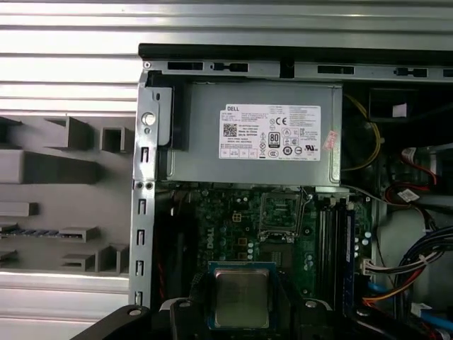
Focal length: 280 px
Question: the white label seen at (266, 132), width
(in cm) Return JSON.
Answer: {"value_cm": 4.2}

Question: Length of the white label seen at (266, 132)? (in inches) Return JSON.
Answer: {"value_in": 3.0}

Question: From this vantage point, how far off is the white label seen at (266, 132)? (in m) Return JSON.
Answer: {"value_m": 0.215}

